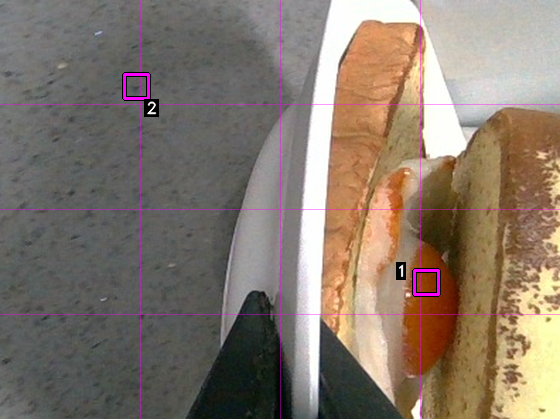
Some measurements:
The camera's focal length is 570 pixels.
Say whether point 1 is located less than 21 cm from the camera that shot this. Yes.
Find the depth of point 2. Around 22.2 cm.
